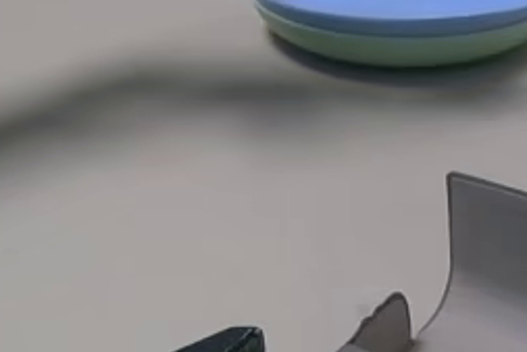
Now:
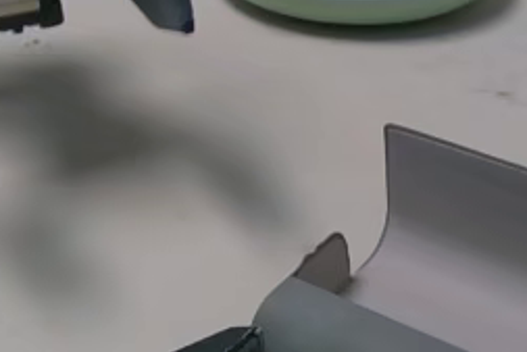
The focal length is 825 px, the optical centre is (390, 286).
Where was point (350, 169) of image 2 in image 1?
[408, 220]
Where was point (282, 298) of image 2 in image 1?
out of view
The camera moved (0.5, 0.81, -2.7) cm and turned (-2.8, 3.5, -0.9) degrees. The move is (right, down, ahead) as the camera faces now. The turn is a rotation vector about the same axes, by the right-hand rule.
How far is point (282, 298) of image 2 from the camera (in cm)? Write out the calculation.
Same point in image 1: out of view, so can't triangulate
Estimated depth ≈ 25.4 cm
